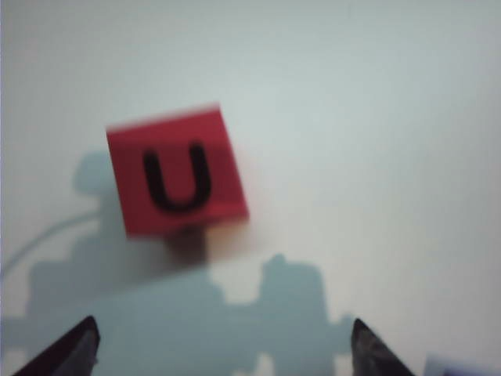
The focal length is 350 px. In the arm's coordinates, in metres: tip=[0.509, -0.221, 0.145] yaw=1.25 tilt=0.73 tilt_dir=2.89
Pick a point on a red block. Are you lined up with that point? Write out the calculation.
Red block: at (174, 166)
Going straight down, the gripper lands at: (249, 300)
Error right in the image ≈ -0.029 m
Error up in the image ≈ 0.058 m
Image right, in the arm's axes = (cos(yaw), sin(yaw)) = (cos(1.25), sin(1.25)) = (0.315, 0.949)
Image up, in the arm's axes = (-sin(yaw), cos(yaw)) = (-0.949, 0.315)
Move = error right × image right + error up × image up = -0.029 × (0.315, 0.949) + 0.058 × (-0.949, 0.315) = (-0.064, -0.009) m
Target = tip + move = (0.509, -0.221) + (-0.064, -0.009) = (0.445, -0.230) m
Distance to move = √((-0.064)² + (-0.009)²) = 0.065 m
Lined up (within 0.02 m)? 0.065 ≥ 0.02, so no
